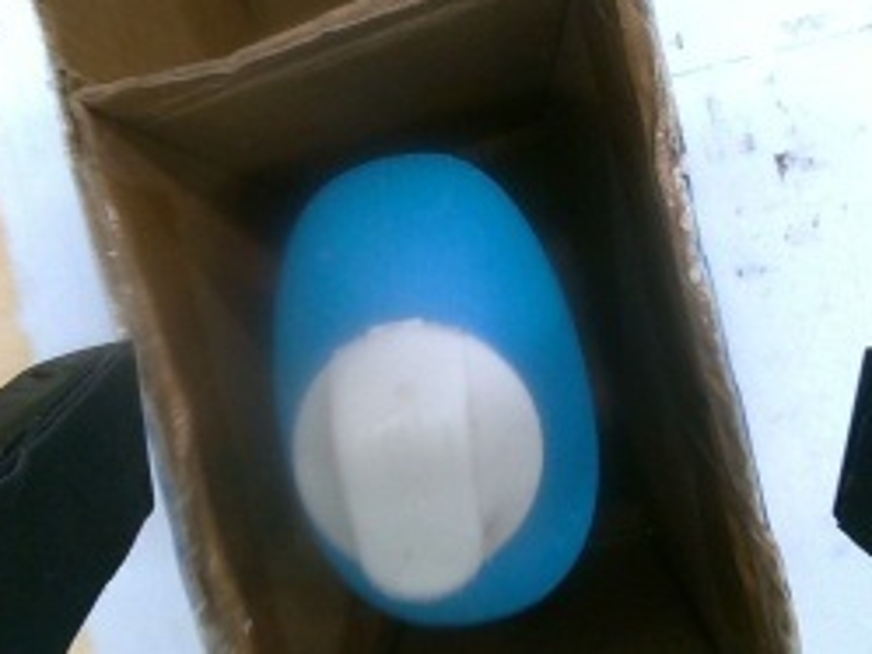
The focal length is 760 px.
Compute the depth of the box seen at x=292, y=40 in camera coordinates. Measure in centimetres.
Approximately 13.1cm.

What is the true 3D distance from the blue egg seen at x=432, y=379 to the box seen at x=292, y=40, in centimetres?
My estimate is 7.3cm.

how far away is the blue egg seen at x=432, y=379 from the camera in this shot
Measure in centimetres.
The camera is 9.0cm from the blue egg seen at x=432, y=379.

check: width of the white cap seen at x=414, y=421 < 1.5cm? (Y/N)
N

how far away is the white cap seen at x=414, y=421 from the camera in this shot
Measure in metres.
Its depth is about 0.089m.

